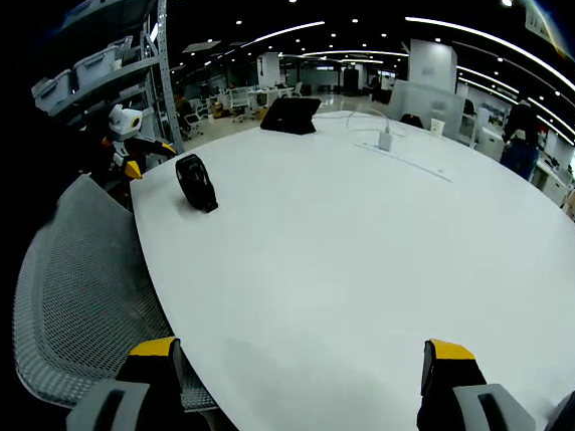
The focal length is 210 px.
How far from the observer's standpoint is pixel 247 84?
4663mm

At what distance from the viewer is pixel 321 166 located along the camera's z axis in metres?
0.439

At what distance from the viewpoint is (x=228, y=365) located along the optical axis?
14.8 centimetres

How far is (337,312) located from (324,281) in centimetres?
3.9

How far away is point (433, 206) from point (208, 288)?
1.224 ft

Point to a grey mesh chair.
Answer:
(68,303)

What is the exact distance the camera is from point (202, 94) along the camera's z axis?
4477 millimetres

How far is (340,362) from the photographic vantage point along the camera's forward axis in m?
0.145

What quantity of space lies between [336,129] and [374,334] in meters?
0.677

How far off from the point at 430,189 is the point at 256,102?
13.069 feet

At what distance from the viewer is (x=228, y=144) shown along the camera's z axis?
61.9 cm

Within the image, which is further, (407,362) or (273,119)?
(273,119)

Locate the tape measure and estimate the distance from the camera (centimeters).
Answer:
(196, 182), 33.3 centimeters

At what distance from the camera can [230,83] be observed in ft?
15.188

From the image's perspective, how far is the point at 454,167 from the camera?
459mm

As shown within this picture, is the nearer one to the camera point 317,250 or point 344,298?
point 344,298

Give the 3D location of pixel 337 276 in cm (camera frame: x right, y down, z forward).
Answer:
(5.4, 6.6, 21.9)

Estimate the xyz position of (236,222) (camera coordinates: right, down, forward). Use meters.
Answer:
(-0.074, 0.010, 0.306)

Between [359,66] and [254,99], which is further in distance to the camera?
[359,66]
